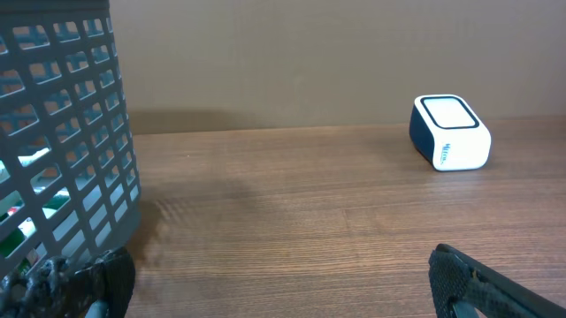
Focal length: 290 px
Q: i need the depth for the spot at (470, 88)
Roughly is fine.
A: About 23 inches
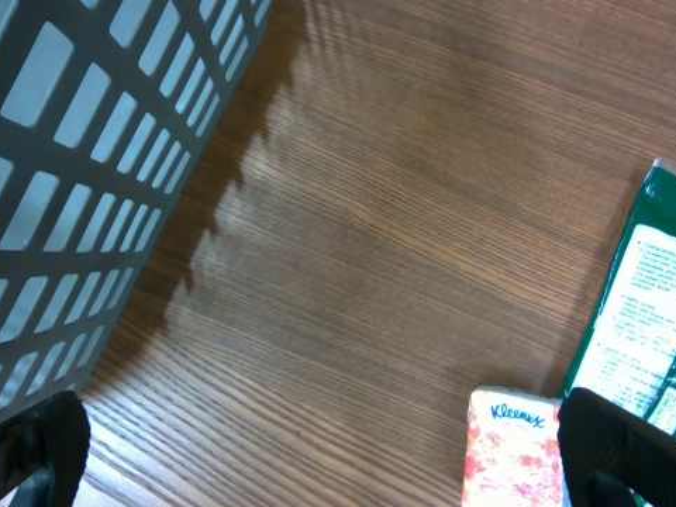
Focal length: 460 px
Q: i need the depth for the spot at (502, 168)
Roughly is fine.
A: About 12 inches
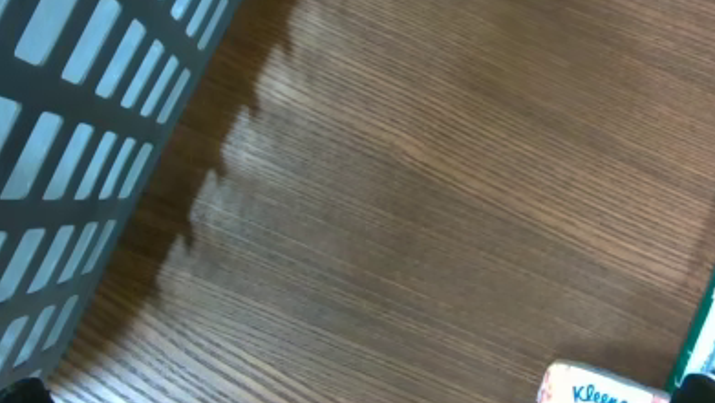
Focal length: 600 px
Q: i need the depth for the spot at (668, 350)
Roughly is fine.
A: About 11 inches
